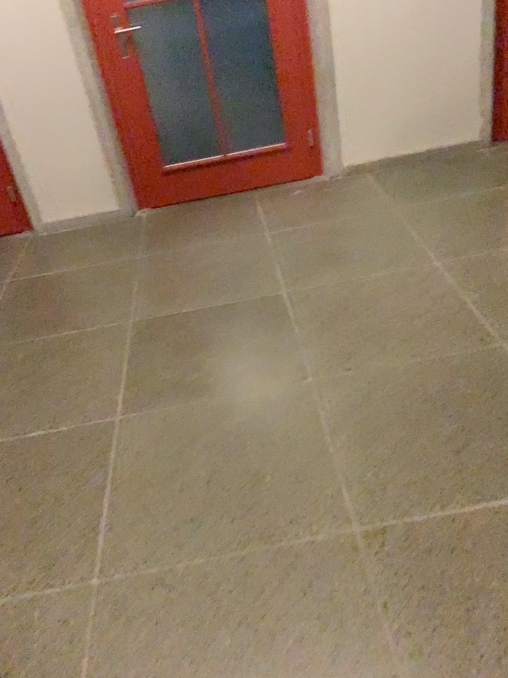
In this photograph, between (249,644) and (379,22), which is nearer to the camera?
(249,644)

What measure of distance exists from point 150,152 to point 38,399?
190cm

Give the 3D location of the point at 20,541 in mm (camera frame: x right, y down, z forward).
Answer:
(-663, 575, 1838)

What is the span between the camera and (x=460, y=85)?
12.2 ft

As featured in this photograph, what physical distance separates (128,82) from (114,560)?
2.77 metres

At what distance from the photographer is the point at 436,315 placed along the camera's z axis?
8.12 ft

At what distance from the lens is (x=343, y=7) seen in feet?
11.3

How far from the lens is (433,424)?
6.48 feet

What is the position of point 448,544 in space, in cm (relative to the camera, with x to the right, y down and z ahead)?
(49, 51, 160)

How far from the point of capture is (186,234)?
140 inches

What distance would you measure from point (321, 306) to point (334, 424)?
0.74 m

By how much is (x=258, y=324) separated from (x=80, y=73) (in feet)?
6.21

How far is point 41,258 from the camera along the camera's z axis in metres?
3.63

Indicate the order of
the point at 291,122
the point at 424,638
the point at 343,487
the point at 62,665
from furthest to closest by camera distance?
the point at 291,122
the point at 343,487
the point at 62,665
the point at 424,638

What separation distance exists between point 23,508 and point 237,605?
2.54 feet

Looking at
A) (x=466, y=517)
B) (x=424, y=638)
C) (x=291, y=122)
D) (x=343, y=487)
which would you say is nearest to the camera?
(x=424, y=638)

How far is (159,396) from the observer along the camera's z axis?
2.31m

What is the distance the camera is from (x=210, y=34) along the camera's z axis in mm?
3551

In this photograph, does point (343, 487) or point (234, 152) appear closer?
point (343, 487)

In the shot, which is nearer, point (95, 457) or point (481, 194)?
point (95, 457)

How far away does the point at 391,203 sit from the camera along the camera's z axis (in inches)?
136

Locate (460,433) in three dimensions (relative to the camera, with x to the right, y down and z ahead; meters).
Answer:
(0.62, 0.28, 1.92)

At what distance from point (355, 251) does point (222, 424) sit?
1289 mm
